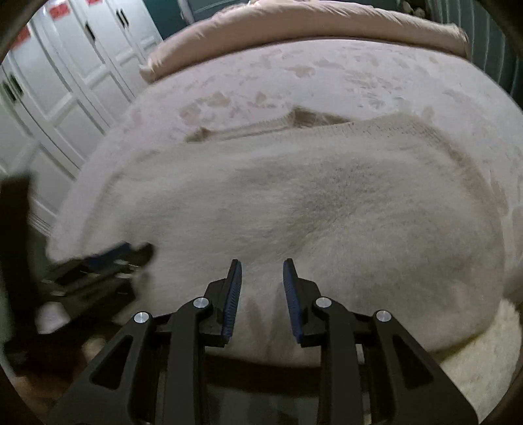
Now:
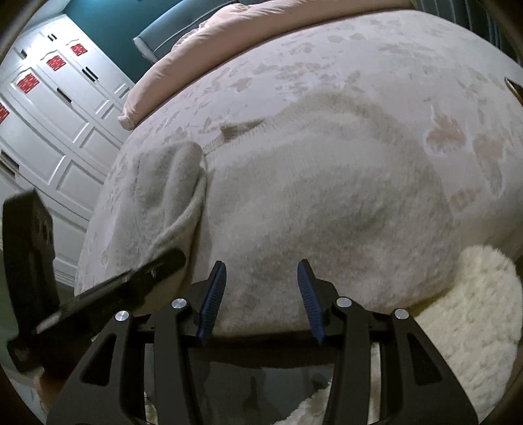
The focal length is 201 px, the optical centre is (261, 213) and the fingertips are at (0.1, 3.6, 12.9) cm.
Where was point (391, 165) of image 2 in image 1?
[478, 220]
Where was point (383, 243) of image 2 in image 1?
[465, 287]
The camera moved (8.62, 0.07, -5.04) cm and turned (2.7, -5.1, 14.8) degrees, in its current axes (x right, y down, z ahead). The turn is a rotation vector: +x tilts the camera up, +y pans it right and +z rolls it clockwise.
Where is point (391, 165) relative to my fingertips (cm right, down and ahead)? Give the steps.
In image 1: (478, 220)
Lens distortion: too large to triangulate
Depth ≈ 13.8 cm
Right of the camera ≈ 10.8 cm
Down from the camera ≈ -4.0 cm
Offset = (right, down, depth) − fingertips = (10.8, -4.0, 13.8) − (0.1, 3.6, 12.9) = (10.7, -7.6, 0.9) cm
Would the fingertips close on that exact spot? no
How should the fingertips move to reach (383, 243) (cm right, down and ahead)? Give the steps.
In image 1: (465, 287)
Lens distortion: too large to triangulate
Depth ≈ 11.9 cm
Right of the camera ≈ 8.4 cm
Down from the camera ≈ 2.1 cm
Offset = (right, down, depth) − fingertips = (8.4, 2.1, 11.9) − (0.1, 3.6, 12.9) = (8.3, -1.5, -1.0) cm
Would the fingertips close on that exact spot? no
